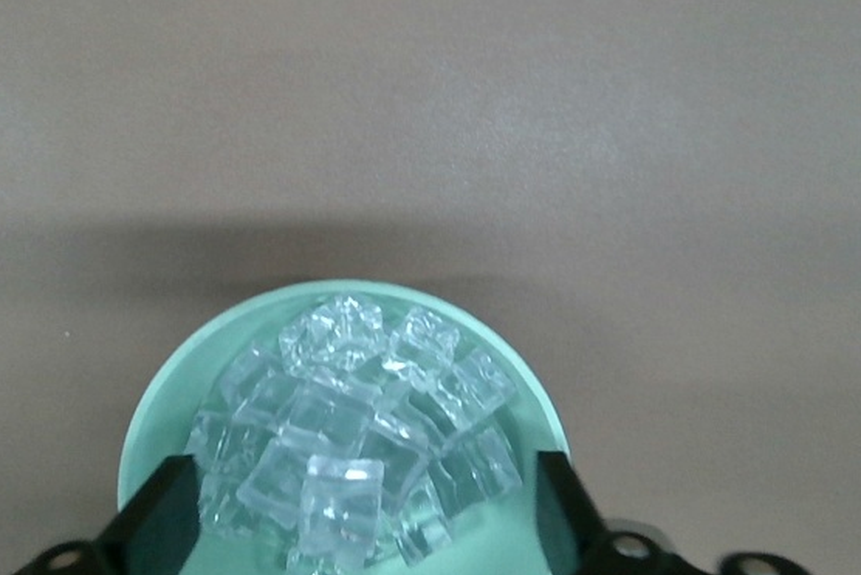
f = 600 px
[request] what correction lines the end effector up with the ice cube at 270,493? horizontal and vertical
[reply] 1.4 in to the left and 1.1 in down, then it's aligned.
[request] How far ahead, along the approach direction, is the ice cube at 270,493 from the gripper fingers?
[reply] Close to 1.4 in.
